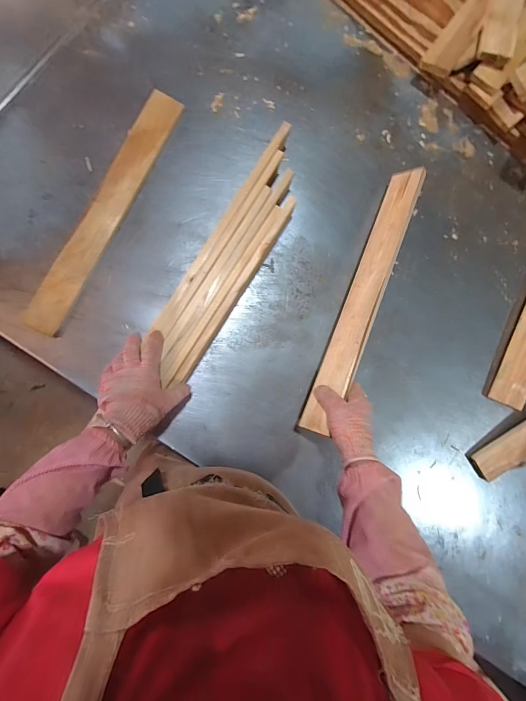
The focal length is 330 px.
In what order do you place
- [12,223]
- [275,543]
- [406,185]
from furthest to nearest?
[406,185] > [12,223] > [275,543]

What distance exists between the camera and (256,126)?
0.636 m

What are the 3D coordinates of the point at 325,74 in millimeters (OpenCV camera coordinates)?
(122, -541, 643)

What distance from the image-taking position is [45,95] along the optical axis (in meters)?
0.546

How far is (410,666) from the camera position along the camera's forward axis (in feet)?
0.715

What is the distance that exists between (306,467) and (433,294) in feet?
1.421

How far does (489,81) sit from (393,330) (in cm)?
50.9

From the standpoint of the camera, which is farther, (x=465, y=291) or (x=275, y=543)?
(x=465, y=291)

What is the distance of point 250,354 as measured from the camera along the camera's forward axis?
0.622 metres

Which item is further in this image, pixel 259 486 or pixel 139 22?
pixel 139 22

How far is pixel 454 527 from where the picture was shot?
0.654 meters

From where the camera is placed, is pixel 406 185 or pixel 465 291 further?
pixel 465 291

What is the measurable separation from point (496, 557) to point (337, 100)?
0.969 metres

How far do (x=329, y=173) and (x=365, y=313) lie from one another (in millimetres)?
309

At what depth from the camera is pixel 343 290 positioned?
64.4cm

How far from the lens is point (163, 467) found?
528mm

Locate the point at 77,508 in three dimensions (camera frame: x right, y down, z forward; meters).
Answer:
(-0.220, 0.187, 0.389)

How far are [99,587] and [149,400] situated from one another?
11.36 inches

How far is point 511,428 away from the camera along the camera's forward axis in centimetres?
67.4

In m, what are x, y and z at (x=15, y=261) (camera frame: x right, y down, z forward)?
(-0.412, -0.149, 0.548)

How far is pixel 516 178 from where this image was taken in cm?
70.3

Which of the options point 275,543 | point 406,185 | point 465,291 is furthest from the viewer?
point 465,291

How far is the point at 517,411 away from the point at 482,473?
14.5 cm
